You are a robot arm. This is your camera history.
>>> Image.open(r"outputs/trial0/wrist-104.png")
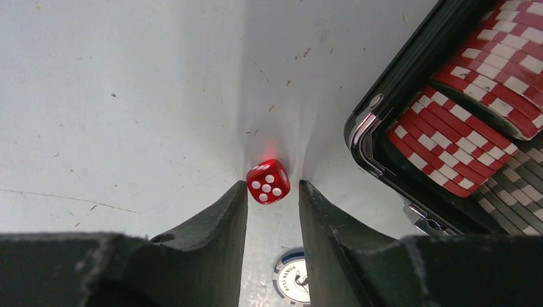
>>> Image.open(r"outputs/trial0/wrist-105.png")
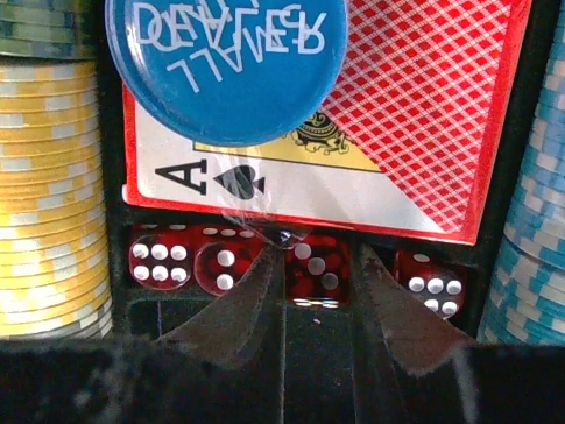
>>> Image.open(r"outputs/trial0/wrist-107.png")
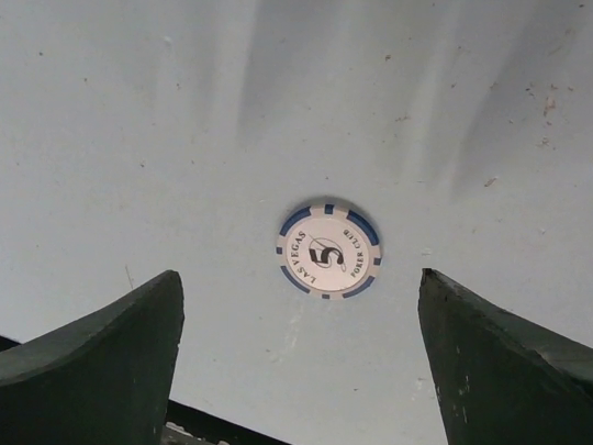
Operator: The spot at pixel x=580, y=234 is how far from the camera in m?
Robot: 0.157 m
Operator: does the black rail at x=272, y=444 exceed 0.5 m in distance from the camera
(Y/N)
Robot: N
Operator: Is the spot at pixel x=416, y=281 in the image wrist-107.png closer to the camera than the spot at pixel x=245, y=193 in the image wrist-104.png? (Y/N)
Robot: N
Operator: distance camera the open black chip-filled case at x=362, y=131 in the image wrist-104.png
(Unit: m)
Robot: 0.105 m
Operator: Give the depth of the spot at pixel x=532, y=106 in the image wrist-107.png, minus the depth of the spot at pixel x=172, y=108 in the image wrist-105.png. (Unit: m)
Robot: 0.032 m
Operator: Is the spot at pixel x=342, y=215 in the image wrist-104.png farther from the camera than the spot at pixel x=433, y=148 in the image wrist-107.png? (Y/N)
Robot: N
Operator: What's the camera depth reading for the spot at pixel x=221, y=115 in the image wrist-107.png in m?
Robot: 0.167 m
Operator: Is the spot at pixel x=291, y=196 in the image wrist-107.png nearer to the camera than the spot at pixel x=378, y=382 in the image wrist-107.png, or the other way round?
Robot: the spot at pixel x=291, y=196 in the image wrist-107.png
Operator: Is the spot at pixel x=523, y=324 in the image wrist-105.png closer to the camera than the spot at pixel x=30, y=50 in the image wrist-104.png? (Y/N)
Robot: Y
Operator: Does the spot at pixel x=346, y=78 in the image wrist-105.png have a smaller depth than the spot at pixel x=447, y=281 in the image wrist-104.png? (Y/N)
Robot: N
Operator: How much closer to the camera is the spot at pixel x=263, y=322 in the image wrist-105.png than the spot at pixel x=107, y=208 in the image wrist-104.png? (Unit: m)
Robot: 0.080 m
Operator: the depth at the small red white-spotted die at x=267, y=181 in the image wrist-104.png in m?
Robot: 0.142 m
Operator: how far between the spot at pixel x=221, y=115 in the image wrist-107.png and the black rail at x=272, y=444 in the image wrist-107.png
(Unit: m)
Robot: 0.167 m
